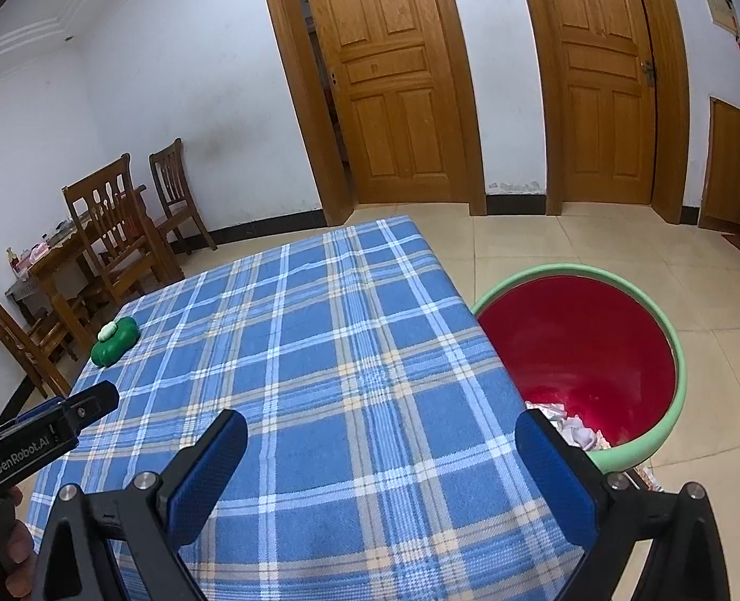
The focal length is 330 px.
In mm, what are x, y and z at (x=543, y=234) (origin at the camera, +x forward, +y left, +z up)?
(1474, -878, 346)

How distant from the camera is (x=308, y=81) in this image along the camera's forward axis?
1570mm

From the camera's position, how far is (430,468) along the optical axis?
0.177 m

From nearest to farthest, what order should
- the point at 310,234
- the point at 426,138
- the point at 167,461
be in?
the point at 167,461 < the point at 426,138 < the point at 310,234

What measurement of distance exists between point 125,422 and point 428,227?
5.550 feet

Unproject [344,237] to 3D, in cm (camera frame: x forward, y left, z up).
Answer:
(48.4, 3.9, 9.5)

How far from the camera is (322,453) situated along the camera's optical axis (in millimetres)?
203

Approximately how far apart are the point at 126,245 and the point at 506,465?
1739 mm

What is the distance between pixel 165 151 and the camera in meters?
1.884

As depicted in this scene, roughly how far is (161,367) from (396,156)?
6.444 feet

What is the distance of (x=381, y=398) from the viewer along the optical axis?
231 millimetres

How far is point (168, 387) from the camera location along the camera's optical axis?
29.5 centimetres

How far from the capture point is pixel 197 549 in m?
0.150

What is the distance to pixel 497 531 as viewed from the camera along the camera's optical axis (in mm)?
133

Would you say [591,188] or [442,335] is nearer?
[442,335]

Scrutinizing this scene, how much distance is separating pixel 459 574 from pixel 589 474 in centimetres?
11.3

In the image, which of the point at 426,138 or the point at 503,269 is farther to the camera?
the point at 426,138

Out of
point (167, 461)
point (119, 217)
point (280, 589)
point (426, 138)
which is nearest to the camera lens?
point (280, 589)

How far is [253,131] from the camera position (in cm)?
176.6

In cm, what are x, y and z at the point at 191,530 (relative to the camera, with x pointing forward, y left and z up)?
(6.0, 4.7, -5.9)

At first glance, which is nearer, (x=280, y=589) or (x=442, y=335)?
(x=280, y=589)

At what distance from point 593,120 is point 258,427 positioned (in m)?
2.179

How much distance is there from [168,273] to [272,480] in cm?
176.9
